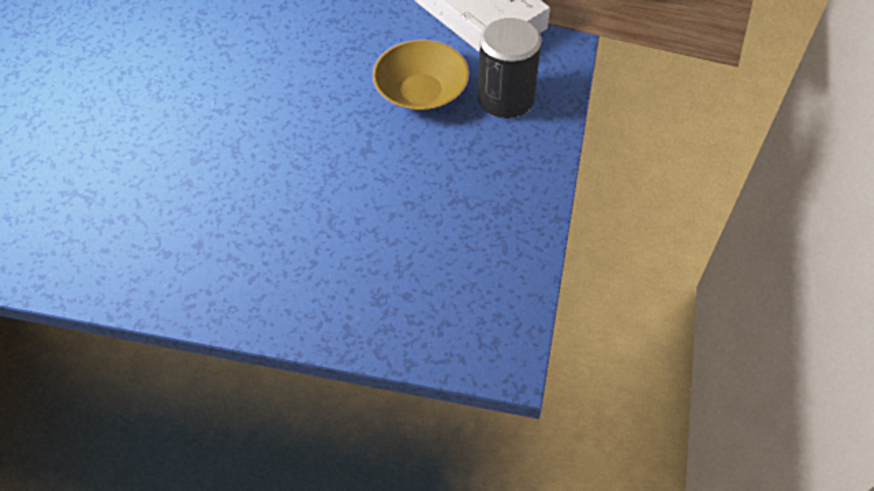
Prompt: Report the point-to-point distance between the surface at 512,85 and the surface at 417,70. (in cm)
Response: 15.8

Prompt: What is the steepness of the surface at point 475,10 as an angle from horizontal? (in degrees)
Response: 0

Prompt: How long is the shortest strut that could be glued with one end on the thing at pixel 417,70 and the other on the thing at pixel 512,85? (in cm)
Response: 1.3

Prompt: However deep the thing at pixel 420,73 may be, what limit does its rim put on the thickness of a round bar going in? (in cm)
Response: 11.8

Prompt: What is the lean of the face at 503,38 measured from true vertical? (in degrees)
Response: 90

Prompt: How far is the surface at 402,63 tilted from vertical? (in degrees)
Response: 51

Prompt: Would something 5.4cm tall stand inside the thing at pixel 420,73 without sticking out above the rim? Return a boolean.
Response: false

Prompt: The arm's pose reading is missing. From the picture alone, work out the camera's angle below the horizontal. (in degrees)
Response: 56

